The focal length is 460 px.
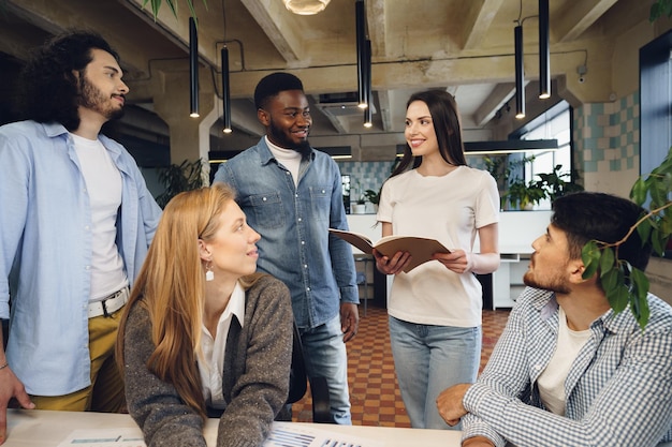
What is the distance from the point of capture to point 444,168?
171cm

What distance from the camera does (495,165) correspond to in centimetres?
686

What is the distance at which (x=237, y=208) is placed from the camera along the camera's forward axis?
1.39 metres

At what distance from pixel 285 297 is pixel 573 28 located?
505cm

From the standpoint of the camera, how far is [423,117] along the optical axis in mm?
1671

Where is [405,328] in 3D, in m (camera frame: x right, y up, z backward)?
(0.25, -0.38, -1.66)

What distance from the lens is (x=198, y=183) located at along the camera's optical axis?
5703mm

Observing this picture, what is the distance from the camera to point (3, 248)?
1312mm

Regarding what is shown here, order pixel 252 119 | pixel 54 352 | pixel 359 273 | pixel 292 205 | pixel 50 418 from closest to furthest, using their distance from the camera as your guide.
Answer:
pixel 50 418, pixel 54 352, pixel 292 205, pixel 359 273, pixel 252 119

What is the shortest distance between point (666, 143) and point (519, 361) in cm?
446

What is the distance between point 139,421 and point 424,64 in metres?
5.51

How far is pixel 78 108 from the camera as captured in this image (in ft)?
5.06

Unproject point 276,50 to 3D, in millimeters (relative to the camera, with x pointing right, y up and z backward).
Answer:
(-773, 2243, -5906)

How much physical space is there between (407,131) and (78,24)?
4354 millimetres

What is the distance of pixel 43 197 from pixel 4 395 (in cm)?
57

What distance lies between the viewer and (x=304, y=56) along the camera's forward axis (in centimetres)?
590

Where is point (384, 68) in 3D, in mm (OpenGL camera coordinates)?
(626, 1996, -5836)

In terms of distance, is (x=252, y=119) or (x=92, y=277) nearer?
(x=92, y=277)

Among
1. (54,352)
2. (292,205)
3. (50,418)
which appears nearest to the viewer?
(50,418)

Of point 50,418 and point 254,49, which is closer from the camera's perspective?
point 50,418

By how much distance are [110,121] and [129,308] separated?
83 centimetres

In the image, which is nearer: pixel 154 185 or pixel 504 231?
pixel 504 231

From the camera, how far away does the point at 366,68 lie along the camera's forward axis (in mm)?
3172
